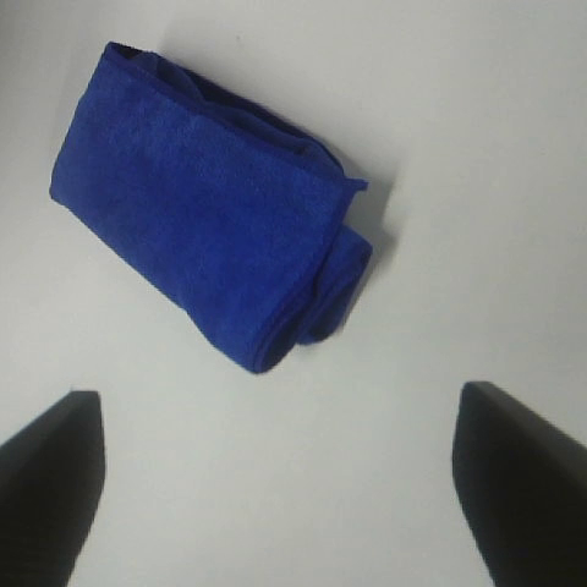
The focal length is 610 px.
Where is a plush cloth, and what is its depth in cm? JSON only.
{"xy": [223, 202], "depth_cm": 26.9}
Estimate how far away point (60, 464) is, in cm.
9.8
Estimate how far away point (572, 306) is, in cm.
27.7
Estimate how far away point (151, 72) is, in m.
0.290
